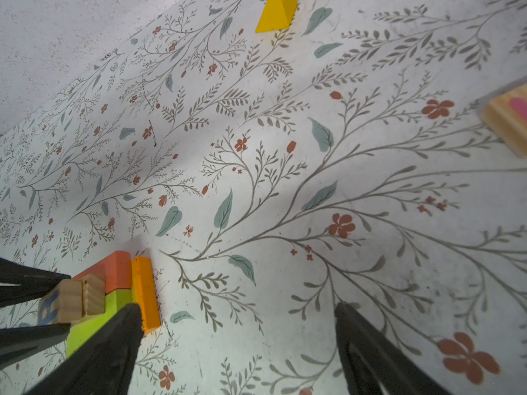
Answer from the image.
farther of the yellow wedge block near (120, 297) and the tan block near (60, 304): The yellow wedge block.
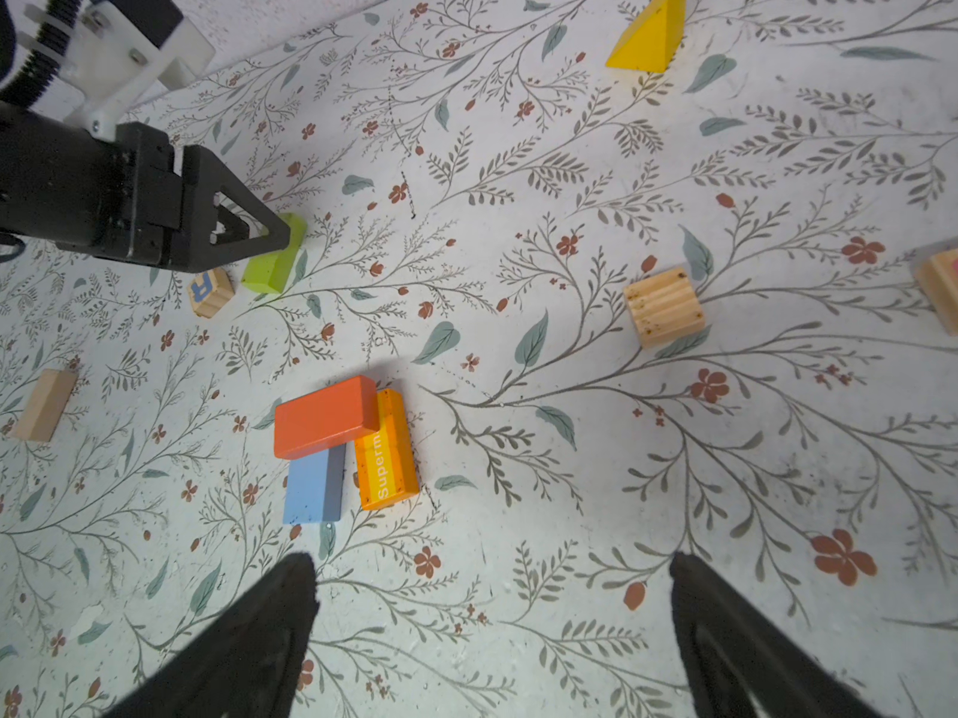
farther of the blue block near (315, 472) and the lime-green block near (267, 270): The lime-green block.
